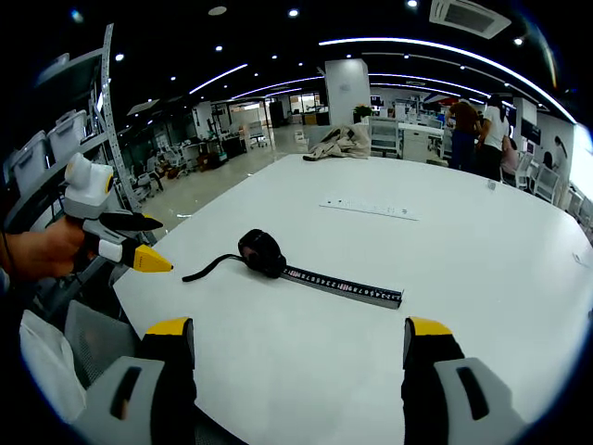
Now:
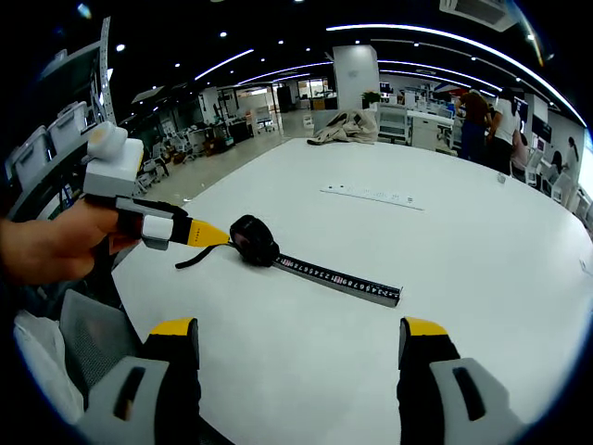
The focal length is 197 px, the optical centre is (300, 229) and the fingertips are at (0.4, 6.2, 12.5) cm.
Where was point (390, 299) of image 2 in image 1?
[392, 302]
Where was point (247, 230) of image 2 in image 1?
[256, 243]
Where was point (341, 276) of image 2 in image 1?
[346, 284]
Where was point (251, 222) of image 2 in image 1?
[260, 236]
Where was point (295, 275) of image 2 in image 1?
[302, 285]
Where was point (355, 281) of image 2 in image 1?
[360, 287]
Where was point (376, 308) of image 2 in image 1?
[379, 310]
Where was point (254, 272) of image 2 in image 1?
[262, 283]
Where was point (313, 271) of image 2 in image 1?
[320, 280]
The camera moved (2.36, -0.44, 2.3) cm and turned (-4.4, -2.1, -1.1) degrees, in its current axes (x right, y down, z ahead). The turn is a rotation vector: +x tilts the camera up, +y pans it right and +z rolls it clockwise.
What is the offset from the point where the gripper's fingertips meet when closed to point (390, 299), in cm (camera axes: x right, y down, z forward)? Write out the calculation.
Match in image 1: (392, 302)
Lens distortion: too large to triangulate
Estimated depth ≈ 25.7 cm
Right of the camera ≈ 13.4 cm
Down from the camera ≈ 10.5 cm
Offset = (right, down, depth) - fingertips = (13.4, 10.5, 25.7) - (0.4, 6.2, 12.5) = (13.0, 4.3, 13.2) cm
Would closing now pinch that exact spot? no
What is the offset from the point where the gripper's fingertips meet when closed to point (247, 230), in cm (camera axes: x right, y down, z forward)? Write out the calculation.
Match in image 1: (256, 243)
Lens distortion: small
With the camera's turn undone = (256, 243) rotated by (4.4, 2.1, 1.1) degrees = (264, 227)
Parallax in x = 264 - 247 = 17 px
Pixels from centre = 264 - 300 = -36 px
Depth = (focal length * move right - pixels from centre * move ahead) / parallax = (197 * 2.36 - (-36) * 2.3) / 17 = (464.92 - (-82.8)) / 17 = 547.72 / 17 = 32.2 cm
Right of the camera = (x - centre x) * depth / focal length = (247 - 300) * 32.2 / 197 = -8.7 cm
Down from the camera = (y - centre y) * depth / focal length = (230 - 229) * 32.2 / 197 = 0.2 cm
Offset = (right, down, depth) - fingertips = (-8.7, 0.2, 32.2) - (0.4, 6.2, 12.5) = (-9.1, -6.0, 19.7) cm
Would closing now pinch that exact spot? no
